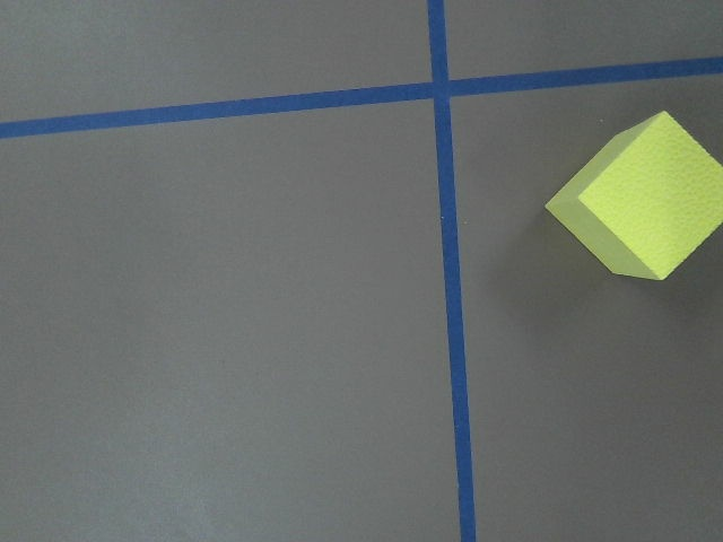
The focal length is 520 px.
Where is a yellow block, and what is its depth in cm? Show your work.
Pixel: (644, 202)
Endpoints: (594, 253), (701, 146)
Span in pixels = sqrt((701 - 594)**2 + (253 - 146)**2) = 151 px
Physical span ~ 7.8 cm
Depth = focal length * physical span / span in pixels = 520 * 7.8 / 151 = 26.9 cm
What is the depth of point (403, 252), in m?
0.334
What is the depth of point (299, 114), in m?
0.332
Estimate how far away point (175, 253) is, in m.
0.344
